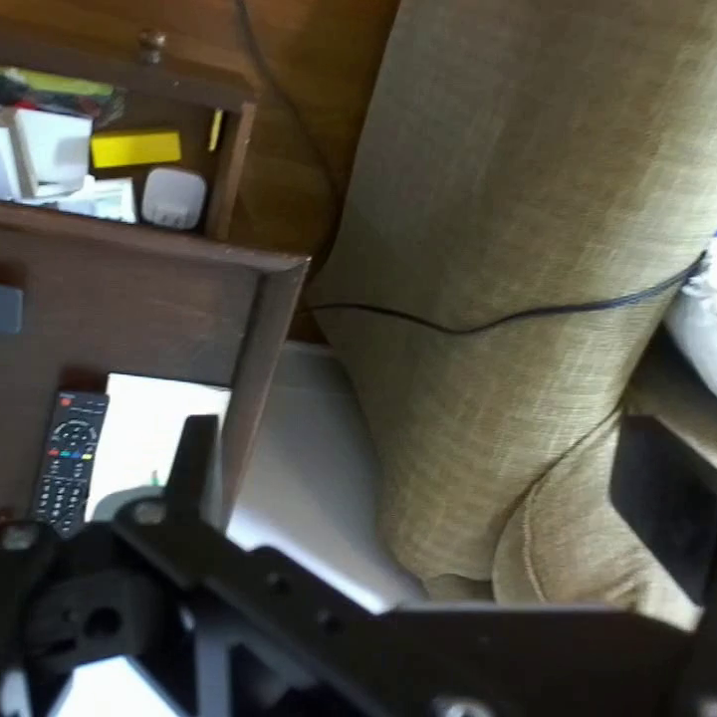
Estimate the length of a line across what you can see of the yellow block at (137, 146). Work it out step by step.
Real size: about 8.3 cm
Edges: (90, 151), (179, 143)
Size in the image = sqrt((179 - 90)^2 + (151 - 143)^2) = 89 px
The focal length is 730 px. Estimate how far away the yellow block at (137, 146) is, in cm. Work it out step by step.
Distance = focal length * real size / size in the image = 730 * 8.3 / 89 = 68.1 cm
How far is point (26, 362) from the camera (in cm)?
69.7
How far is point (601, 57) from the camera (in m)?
0.685
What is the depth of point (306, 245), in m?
1.419
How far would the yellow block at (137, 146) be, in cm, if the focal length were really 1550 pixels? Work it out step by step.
Distance = focal length * real size / size in the image = 1550 * 8.3 / 89 = 144.6 cm
